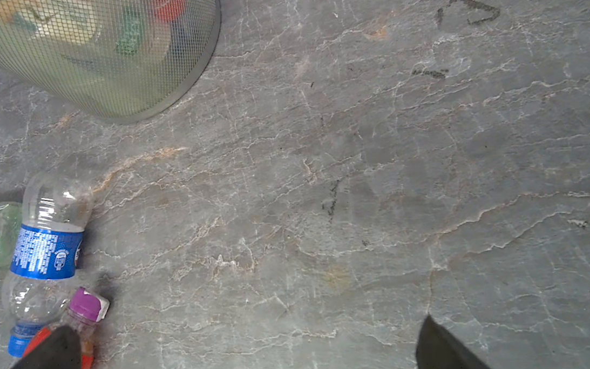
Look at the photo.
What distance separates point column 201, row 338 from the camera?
32 centimeters

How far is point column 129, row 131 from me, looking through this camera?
39 centimeters

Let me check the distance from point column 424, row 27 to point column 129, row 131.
32 centimeters

